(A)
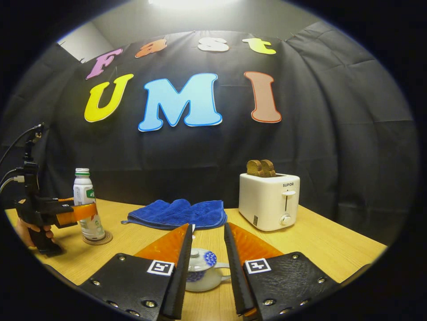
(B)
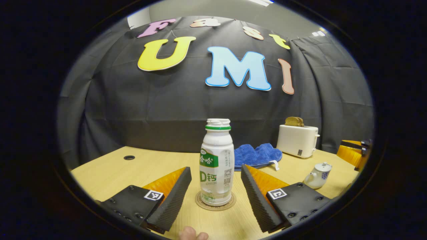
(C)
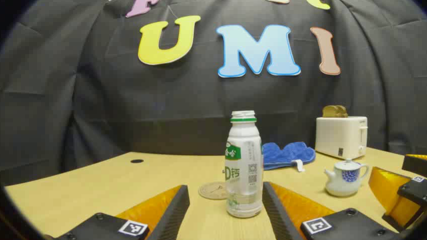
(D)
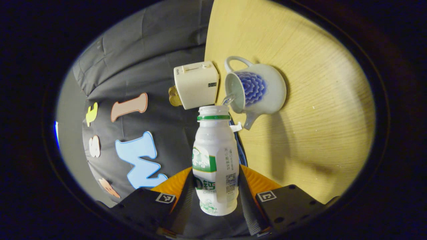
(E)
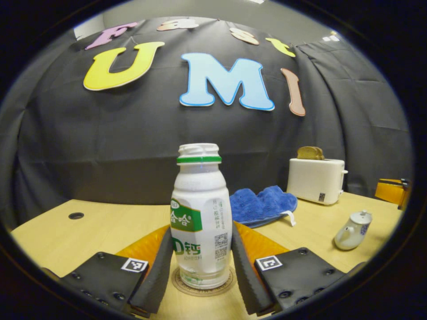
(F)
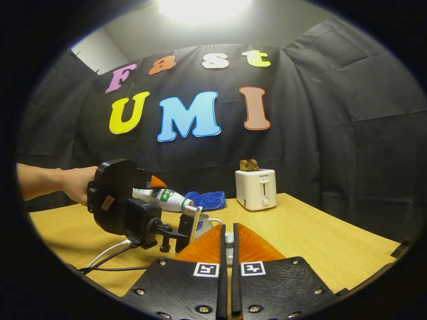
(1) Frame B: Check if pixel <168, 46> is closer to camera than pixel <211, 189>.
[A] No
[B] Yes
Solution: A
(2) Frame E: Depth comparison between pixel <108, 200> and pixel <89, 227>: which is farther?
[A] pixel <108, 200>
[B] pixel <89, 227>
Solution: A
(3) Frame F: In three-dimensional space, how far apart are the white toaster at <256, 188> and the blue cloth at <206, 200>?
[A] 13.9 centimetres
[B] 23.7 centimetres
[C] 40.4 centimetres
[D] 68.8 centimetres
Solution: B
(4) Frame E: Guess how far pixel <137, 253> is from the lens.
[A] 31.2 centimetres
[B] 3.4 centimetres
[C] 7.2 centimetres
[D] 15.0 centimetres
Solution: C
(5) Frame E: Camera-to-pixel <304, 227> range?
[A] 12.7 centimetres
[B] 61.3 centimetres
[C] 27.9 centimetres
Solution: C
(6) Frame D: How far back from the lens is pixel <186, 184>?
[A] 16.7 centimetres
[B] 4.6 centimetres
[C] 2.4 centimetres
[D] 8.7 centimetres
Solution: D
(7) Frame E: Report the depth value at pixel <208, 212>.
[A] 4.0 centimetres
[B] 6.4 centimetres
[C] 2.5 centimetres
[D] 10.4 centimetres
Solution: D
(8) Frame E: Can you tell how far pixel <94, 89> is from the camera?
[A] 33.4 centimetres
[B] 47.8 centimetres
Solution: A
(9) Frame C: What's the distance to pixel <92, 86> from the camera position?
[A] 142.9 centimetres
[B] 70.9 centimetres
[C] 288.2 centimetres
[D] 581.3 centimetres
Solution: B
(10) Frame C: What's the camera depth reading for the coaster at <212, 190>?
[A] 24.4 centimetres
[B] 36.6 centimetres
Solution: B
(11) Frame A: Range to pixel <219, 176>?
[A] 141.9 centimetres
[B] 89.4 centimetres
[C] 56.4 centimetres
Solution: C
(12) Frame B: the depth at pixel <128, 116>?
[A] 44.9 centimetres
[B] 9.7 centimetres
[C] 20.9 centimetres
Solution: A
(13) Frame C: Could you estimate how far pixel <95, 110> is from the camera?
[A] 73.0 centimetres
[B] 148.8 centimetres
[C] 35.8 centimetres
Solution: A
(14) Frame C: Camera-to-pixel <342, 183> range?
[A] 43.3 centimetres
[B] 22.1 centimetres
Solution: B
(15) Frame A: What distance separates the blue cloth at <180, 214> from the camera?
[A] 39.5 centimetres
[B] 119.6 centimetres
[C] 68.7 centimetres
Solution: A
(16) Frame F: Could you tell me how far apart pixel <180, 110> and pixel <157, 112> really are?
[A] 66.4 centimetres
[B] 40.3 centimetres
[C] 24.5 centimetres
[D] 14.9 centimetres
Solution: D
